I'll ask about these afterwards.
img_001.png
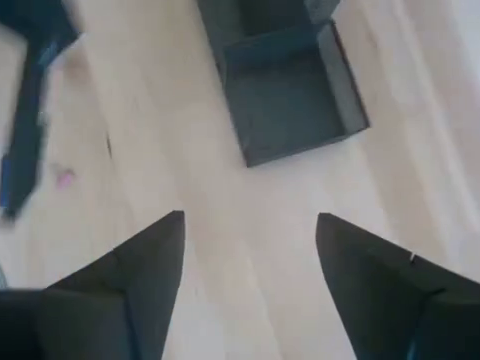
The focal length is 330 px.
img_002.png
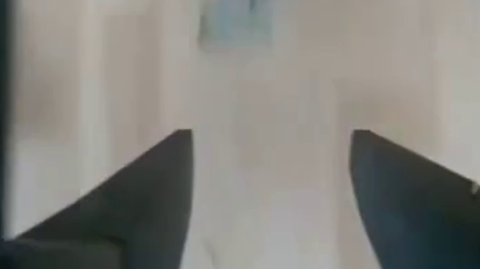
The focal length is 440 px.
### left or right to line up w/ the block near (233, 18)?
left

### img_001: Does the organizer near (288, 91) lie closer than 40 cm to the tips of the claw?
yep

